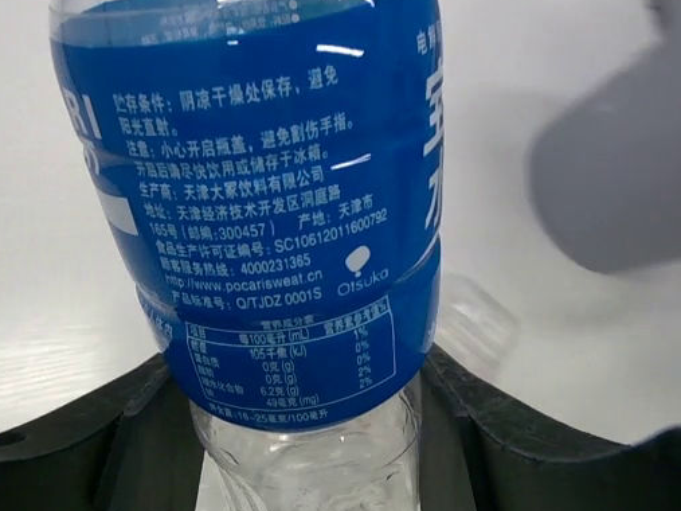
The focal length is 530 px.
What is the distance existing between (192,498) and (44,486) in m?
0.06

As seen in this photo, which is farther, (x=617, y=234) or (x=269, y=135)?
(x=617, y=234)

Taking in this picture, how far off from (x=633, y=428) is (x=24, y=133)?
63.1 cm

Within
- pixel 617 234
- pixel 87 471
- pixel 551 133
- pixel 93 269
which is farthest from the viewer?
pixel 551 133

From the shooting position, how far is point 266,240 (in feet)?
0.26

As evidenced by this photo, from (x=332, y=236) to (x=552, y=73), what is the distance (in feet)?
2.18

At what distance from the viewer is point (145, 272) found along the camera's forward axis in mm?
89

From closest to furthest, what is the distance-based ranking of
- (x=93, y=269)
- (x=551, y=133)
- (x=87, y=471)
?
(x=87, y=471), (x=93, y=269), (x=551, y=133)

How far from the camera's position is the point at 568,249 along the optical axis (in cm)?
57.2

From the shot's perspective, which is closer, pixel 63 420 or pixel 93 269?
pixel 63 420

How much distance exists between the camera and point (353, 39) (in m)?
0.07

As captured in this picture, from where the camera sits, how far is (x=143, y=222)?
8.2 centimetres

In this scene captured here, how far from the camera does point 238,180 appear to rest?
7.4 cm

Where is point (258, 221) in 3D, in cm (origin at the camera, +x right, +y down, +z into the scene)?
(-1.2, -0.5, 7.7)

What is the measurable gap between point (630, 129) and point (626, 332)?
0.796 ft

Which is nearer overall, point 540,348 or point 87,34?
point 87,34

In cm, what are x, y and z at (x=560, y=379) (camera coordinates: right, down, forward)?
(22.3, 12.6, 53.0)

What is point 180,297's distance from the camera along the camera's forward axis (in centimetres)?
8.6

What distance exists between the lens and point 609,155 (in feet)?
1.59

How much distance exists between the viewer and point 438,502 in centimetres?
10.0

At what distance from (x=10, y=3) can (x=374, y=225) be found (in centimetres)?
45.2

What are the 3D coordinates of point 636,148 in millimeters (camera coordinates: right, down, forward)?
(256, -92, 460)

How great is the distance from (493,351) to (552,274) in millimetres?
194
